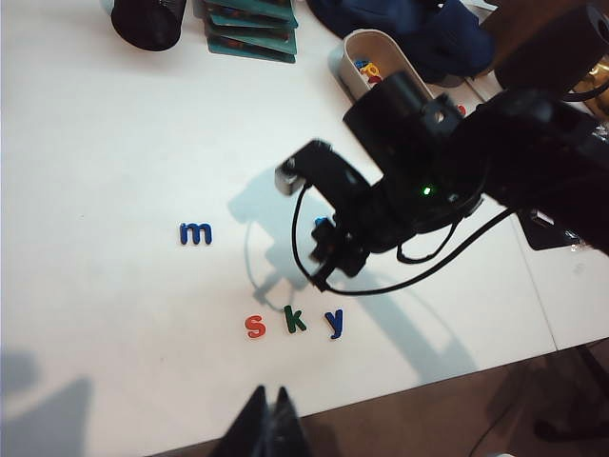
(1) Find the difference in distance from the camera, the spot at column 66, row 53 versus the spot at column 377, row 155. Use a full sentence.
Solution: How much farther the spot at column 66, row 53 is than the spot at column 377, row 155 from the camera: 179 mm.
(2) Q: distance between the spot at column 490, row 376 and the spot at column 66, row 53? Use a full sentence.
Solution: The Euclidean distance from the spot at column 490, row 376 to the spot at column 66, row 53 measures 1571 mm.
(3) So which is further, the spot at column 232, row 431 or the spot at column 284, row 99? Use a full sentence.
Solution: Between the spot at column 284, row 99 and the spot at column 232, row 431, the one that lies farther from the camera is the spot at column 284, row 99.
